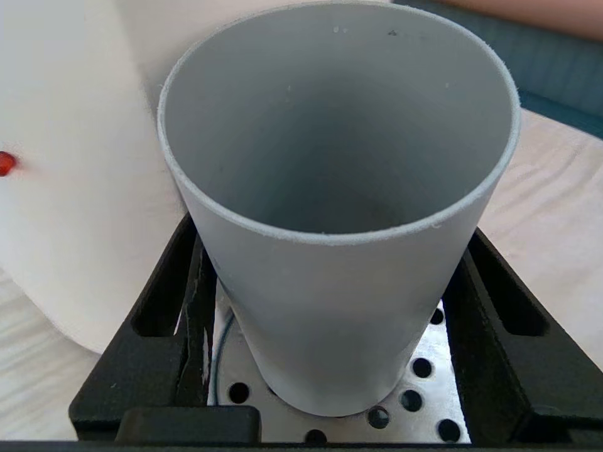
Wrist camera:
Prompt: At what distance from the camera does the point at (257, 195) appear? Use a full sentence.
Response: Looking through the camera, the point at (257, 195) is about 13.4 cm away.

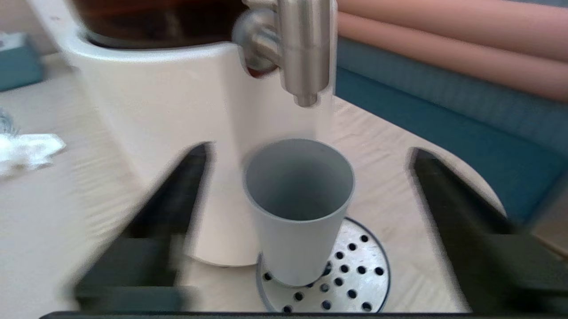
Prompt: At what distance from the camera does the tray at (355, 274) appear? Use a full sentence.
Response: Looking through the camera, the tray at (355, 274) is about 26.9 cm away.

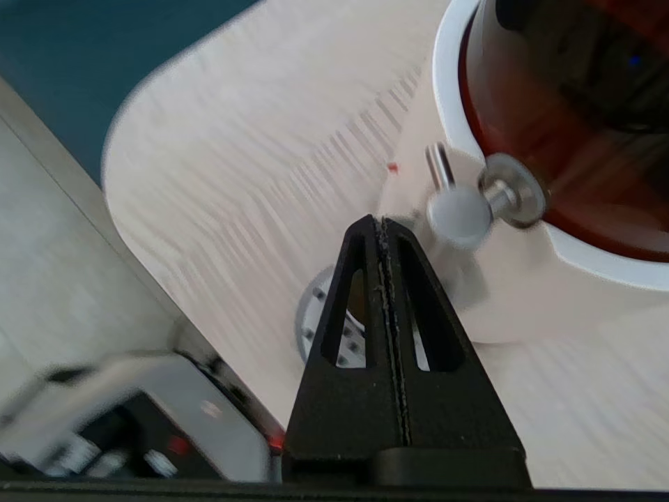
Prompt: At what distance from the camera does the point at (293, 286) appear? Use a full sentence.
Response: Looking through the camera, the point at (293, 286) is about 42.4 cm away.

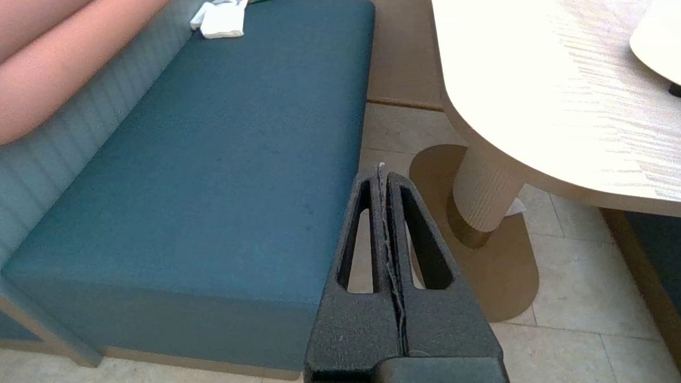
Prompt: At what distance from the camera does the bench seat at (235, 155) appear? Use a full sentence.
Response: Looking through the camera, the bench seat at (235, 155) is about 77.2 cm away.

